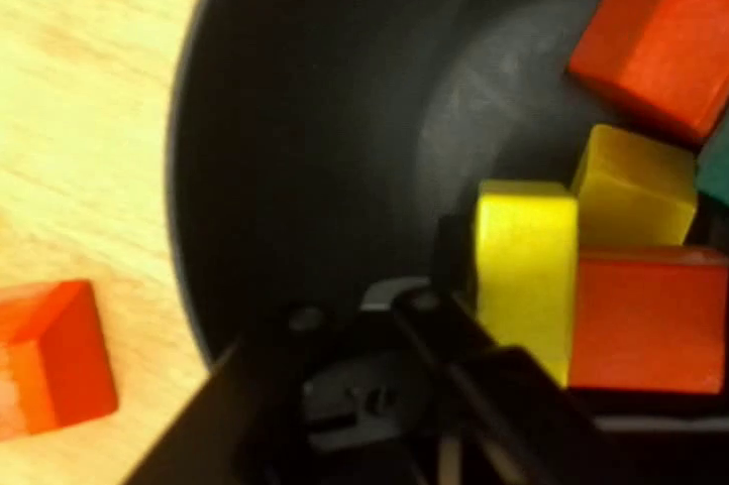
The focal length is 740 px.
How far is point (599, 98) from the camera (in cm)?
18.3
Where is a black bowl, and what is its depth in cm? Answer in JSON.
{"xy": [304, 83], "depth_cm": 16.4}
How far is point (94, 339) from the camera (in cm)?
20.3
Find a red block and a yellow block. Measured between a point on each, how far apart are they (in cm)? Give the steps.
Red block: at (650, 322), depth: about 14.8 cm
Yellow block: at (527, 275), depth: about 14.0 cm
Offset in the image plane: about 2.7 cm
Depth offset = 14.8 - 14.0 = 0.8 cm
Total distance = sqrt(offset in the image plane^2 + depth offset^2) = sqrt(2.7^2 + 0.8^2) = 2.8 cm
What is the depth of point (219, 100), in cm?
14.4
